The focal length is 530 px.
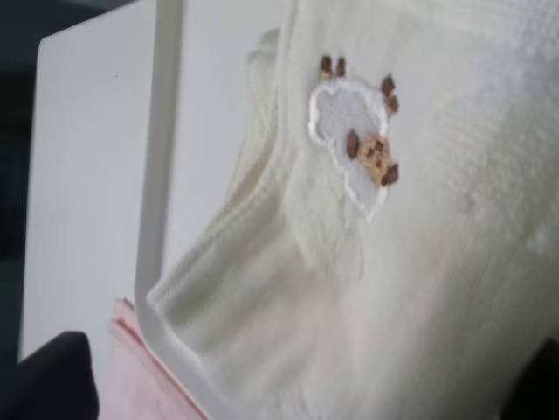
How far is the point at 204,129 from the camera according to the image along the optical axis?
0.261 meters

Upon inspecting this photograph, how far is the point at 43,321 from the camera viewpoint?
0.555 metres

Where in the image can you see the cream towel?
(420,255)

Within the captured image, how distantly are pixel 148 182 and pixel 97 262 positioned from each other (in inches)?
5.30

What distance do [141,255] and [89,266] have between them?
132 millimetres

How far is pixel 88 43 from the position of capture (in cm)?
38.1

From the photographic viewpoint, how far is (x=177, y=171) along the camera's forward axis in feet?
0.939

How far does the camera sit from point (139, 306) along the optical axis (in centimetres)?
31.9

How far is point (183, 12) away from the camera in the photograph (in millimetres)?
271

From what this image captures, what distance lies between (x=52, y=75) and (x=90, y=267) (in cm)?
17.2

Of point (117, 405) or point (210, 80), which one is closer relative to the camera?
point (210, 80)

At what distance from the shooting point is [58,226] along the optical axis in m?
0.487

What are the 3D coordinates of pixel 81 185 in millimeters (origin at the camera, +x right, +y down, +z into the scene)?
(-157, -21, 421)

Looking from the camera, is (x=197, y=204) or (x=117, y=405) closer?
(x=197, y=204)

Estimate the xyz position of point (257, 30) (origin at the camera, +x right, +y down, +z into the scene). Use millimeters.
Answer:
(-10, -75, 219)

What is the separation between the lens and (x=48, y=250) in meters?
0.519

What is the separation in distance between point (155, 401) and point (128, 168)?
145 mm
